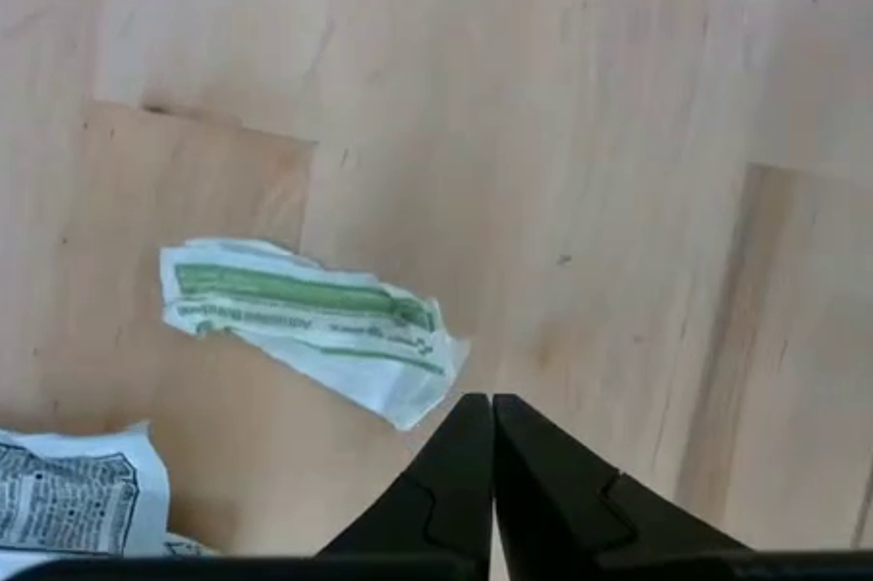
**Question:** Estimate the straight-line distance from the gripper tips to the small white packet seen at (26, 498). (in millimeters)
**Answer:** 92

